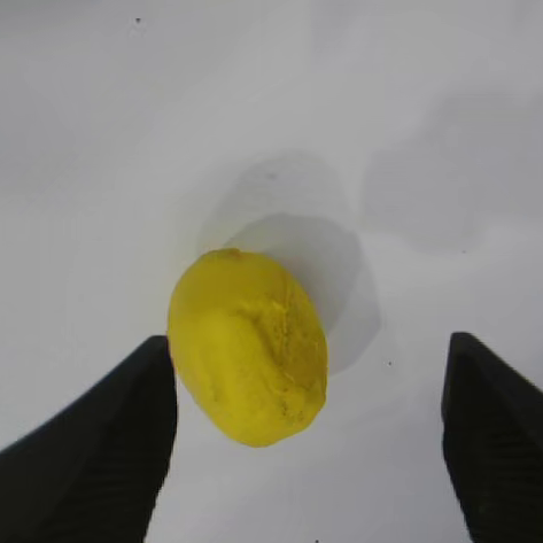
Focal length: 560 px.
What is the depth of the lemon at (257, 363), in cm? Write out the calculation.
Real span ≈ 6.9 cm
Endpoints: (203, 255), (293, 434)
Span in the image = √((293 − 203)² + (434 − 255)²) = 200 px
Depth = focal length × real span ÷ span in the image = 560 × 6.9 ÷ 200 = 19.3 cm
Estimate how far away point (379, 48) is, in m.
0.209
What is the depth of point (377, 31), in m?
0.207
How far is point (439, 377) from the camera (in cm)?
24.9
